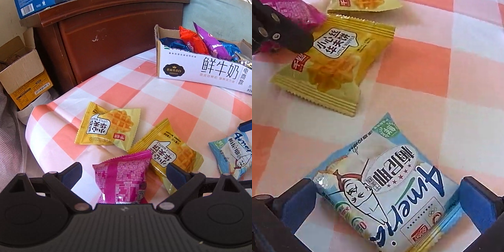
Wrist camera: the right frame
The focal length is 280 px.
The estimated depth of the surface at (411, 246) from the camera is 125 mm.
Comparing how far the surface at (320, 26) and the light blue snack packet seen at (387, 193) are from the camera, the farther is the surface at (320, 26).
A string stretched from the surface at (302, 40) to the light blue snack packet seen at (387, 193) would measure 122 mm.
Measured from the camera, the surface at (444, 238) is 133 mm away.
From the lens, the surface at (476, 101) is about 205 mm away.
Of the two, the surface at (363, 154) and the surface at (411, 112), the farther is the surface at (411, 112).
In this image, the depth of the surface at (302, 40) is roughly 187 mm.
